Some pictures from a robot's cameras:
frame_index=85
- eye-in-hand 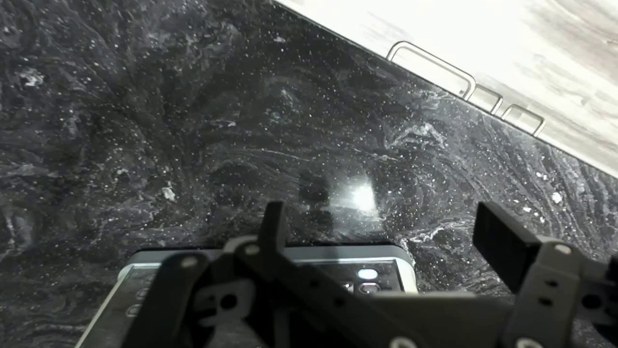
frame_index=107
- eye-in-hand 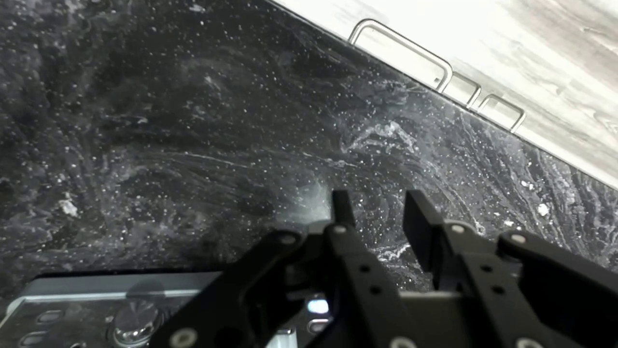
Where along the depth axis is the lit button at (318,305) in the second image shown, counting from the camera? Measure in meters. 0.249
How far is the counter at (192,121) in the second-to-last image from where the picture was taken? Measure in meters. 0.280
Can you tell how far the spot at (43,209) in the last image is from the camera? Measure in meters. 0.241
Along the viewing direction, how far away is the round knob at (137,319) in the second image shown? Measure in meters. 0.220
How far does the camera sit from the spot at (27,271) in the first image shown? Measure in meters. 0.349
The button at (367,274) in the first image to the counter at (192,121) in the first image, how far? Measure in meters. 0.190
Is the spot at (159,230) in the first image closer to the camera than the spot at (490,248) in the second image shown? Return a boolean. False
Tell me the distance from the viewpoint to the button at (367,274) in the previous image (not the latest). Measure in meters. 0.298
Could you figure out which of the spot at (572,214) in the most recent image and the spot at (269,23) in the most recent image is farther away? spot at (572,214) in the most recent image
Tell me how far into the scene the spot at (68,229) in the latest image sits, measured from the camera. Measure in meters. 0.249
